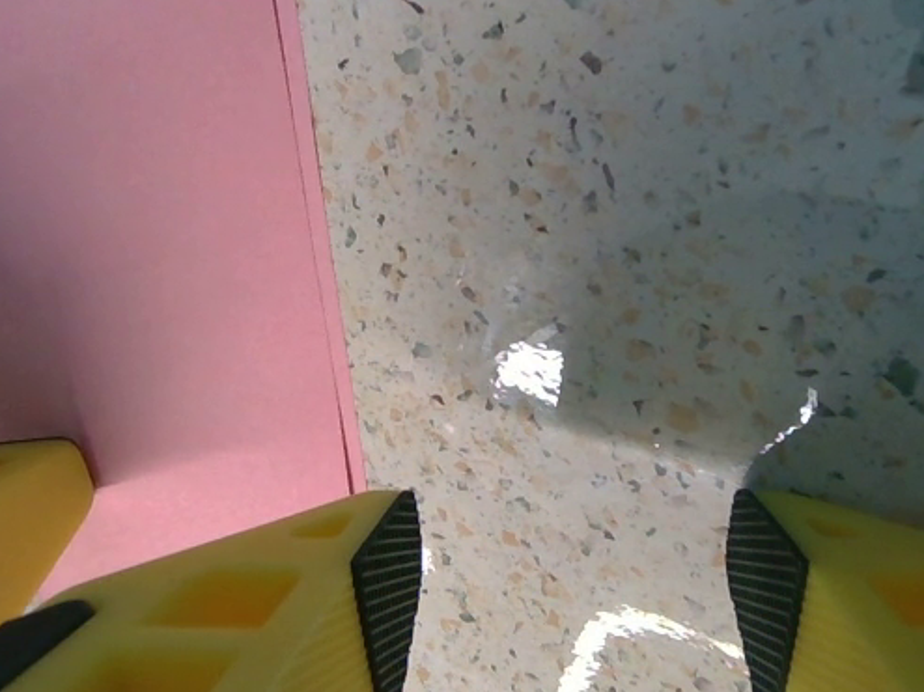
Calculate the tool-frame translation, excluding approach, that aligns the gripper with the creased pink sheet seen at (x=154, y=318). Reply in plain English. Slide 75 mm left and 5 mm up.
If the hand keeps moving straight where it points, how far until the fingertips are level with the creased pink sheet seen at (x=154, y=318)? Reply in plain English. I'd say 42 mm.
